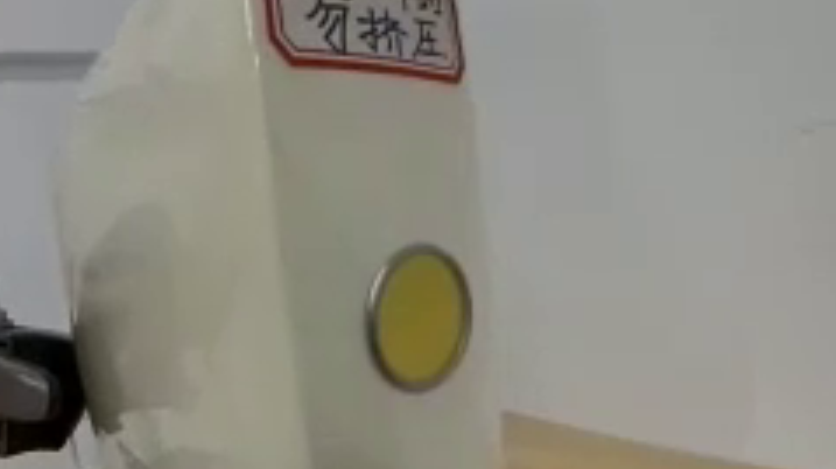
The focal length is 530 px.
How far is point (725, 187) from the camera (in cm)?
40.7
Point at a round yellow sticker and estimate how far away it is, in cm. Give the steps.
Location: (421, 320)
Endpoints: (418, 246), (418, 390)
Apparent size = 390 − 246 = 144 px
Actual size ≈ 2.7 cm
Distance from the camera = focal length × actual size ÷ apparent size = 530 × 2.7 ÷ 144 = 9.9 cm
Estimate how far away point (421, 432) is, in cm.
9.7
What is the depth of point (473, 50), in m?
0.59
